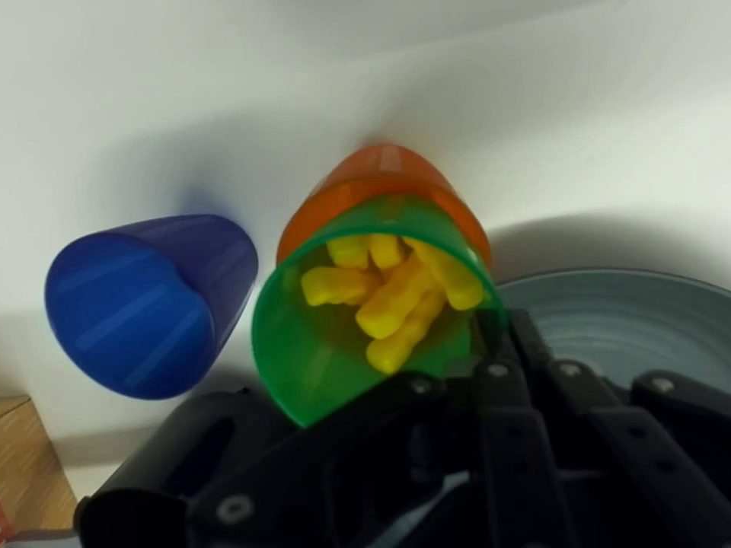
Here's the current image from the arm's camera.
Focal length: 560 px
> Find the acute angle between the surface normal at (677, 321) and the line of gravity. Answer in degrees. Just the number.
26
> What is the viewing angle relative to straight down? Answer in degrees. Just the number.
26
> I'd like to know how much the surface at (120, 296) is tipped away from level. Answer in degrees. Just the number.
86
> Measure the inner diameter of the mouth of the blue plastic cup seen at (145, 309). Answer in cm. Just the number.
7.5
